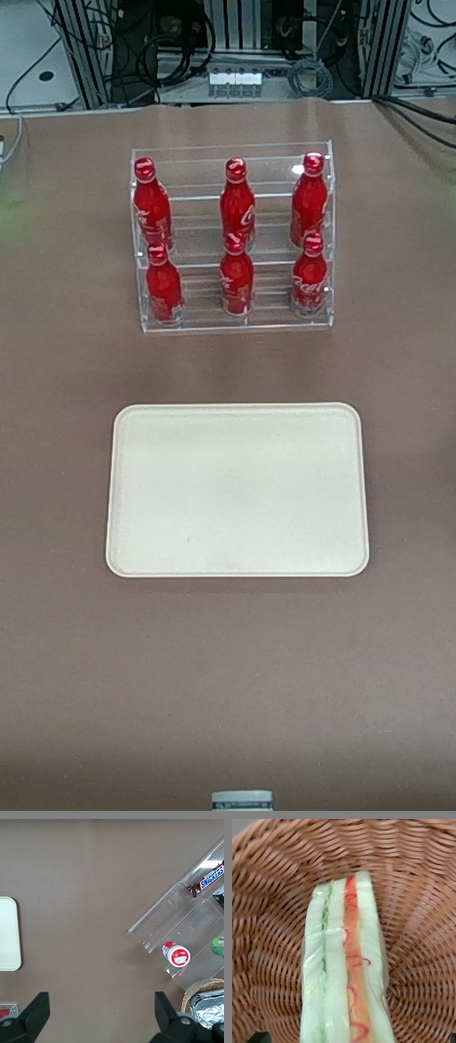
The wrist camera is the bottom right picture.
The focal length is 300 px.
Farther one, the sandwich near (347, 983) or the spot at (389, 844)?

the spot at (389, 844)

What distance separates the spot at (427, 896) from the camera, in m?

0.241 m

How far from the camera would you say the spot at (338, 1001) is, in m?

0.164 m

